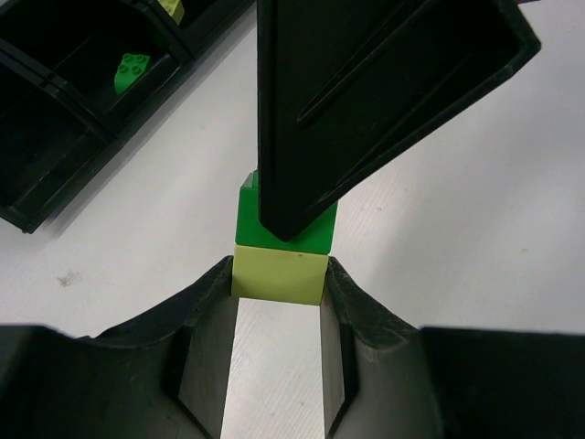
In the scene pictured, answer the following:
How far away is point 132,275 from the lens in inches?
13.05

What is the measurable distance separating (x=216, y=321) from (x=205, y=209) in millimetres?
255

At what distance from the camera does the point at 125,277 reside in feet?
1.087

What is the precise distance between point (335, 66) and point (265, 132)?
0.97 inches

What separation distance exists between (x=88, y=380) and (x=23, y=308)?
36.2cm

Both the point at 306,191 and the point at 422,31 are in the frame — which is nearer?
the point at 422,31

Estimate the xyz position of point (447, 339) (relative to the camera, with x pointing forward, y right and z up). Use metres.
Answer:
(0.034, 0.015, -0.011)

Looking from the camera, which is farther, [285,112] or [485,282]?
[485,282]

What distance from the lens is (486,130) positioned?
1.173 feet

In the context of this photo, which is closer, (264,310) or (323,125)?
(323,125)

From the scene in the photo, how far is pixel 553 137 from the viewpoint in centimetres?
34.9

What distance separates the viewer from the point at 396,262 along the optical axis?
0.317 metres

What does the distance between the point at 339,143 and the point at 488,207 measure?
0.945ft

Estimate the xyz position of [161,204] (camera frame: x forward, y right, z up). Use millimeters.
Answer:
(356, -127, 20)

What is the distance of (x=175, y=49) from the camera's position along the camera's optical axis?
0.370 meters

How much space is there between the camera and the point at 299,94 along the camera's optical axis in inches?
3.57

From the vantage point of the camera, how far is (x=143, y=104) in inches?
14.43

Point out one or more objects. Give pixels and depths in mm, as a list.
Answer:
- lime brick [274, 285]: 122 mm
